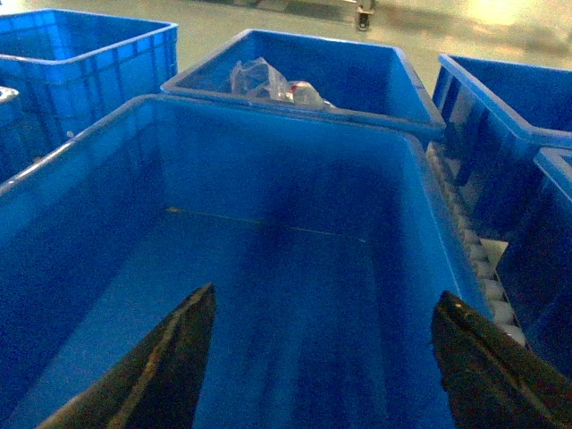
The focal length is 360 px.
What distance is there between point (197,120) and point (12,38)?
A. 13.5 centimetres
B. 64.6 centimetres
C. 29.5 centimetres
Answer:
B.
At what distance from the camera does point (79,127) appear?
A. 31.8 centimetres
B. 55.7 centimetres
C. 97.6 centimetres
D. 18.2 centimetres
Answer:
B.
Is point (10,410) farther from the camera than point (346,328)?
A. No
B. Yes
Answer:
A.
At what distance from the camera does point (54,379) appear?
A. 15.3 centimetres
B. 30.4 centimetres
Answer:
B.
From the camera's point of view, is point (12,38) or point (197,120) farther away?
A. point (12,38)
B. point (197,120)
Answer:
A.
